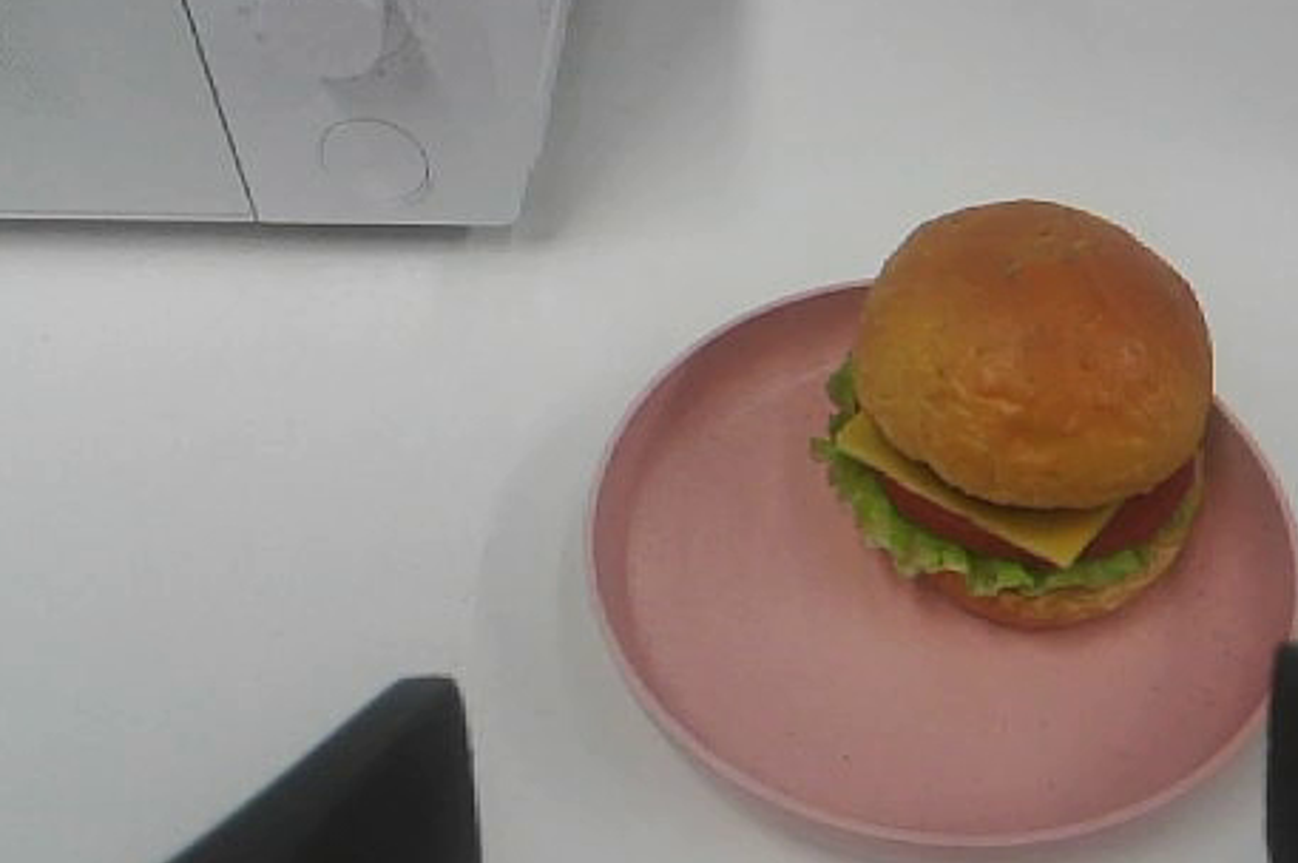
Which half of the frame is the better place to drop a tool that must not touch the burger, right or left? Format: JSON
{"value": "left"}
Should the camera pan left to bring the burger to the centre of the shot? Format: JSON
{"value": "no"}
